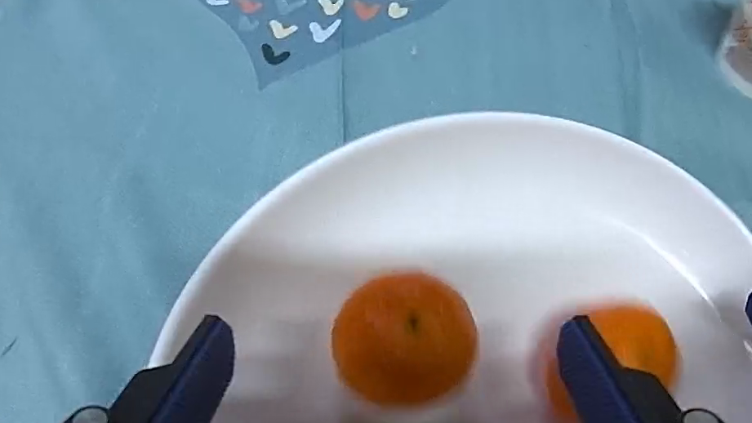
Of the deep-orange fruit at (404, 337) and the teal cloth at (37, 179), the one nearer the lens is the deep-orange fruit.
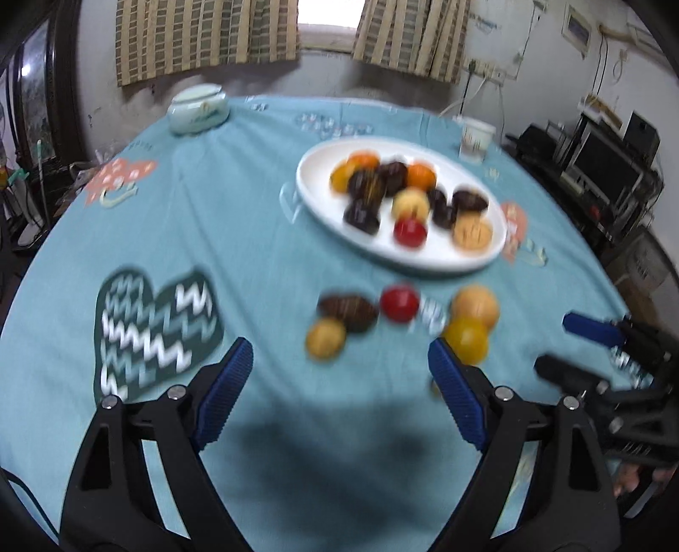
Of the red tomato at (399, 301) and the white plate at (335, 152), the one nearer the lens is the red tomato.
